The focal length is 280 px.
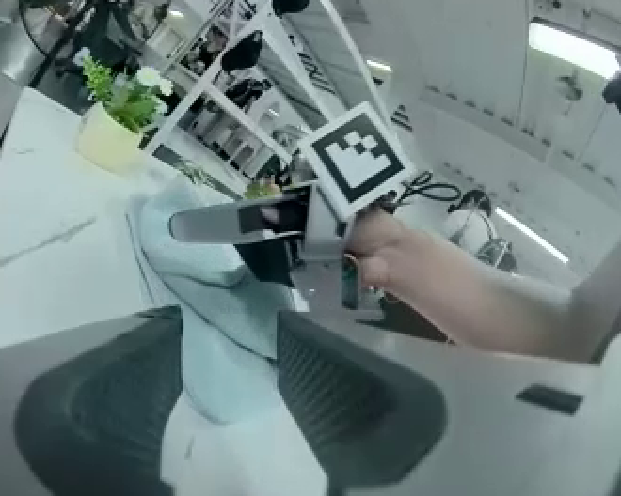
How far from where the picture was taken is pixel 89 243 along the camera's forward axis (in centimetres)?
23.8

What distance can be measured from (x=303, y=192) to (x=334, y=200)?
0.081ft

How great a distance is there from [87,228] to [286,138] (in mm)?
2001

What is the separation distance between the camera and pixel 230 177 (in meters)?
1.839

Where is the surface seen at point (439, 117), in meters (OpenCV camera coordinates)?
(1.829, -1.659, 3.612)

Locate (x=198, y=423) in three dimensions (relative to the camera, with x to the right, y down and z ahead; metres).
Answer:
(-0.081, 0.147, 0.211)

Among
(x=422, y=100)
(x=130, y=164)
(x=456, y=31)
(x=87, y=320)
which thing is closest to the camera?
(x=87, y=320)

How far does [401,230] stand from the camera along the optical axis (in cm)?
23.7

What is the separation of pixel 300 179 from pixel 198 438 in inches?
8.64

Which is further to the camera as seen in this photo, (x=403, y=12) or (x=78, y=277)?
(x=403, y=12)

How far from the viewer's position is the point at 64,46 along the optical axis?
28.75 inches

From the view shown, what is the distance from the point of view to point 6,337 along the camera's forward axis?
116 millimetres

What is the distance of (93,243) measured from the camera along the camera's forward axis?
9.59 inches

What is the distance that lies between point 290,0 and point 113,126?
4.370 ft

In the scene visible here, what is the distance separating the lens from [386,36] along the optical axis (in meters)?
2.414

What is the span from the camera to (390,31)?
7.776ft

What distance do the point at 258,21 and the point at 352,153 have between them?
1405mm

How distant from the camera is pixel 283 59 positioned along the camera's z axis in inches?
53.70

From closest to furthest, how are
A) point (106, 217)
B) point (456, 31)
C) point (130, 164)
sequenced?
point (106, 217) → point (130, 164) → point (456, 31)

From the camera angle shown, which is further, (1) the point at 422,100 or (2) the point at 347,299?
(1) the point at 422,100

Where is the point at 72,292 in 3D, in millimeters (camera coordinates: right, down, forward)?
(-190, 48, 186)

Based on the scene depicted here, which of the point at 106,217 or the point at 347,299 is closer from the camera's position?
the point at 347,299

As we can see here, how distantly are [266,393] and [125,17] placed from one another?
1.477 m
